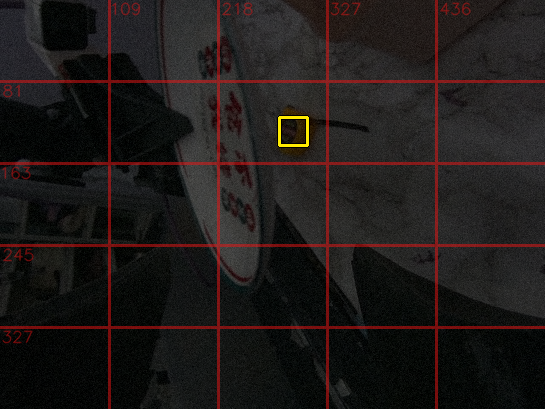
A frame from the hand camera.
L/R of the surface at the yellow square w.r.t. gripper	right
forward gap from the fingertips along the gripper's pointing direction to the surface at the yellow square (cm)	25.9
